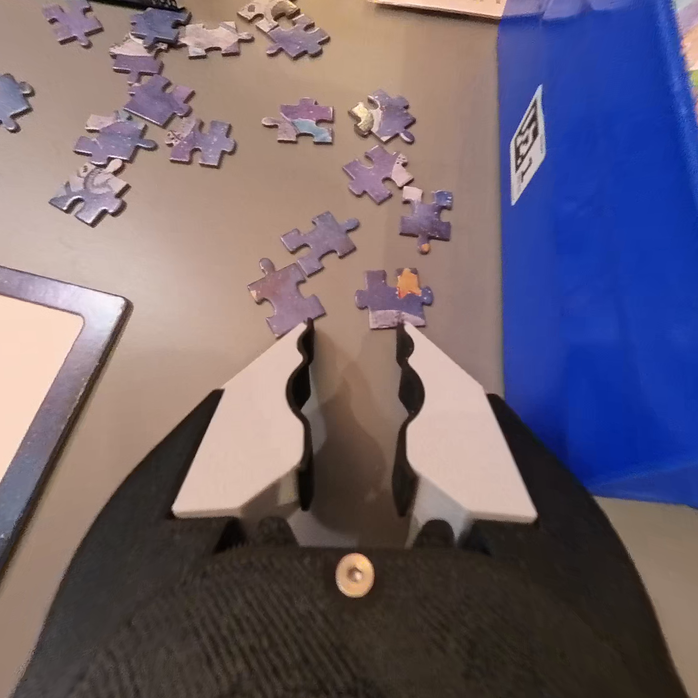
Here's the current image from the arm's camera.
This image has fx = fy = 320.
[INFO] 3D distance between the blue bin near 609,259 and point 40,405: 21.8 cm
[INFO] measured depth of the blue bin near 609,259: 8.3 cm
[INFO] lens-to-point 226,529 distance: 6.0 cm
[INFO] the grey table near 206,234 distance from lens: 17.1 cm
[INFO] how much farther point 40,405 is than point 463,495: 8.0 cm
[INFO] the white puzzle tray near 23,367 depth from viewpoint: 14.9 cm
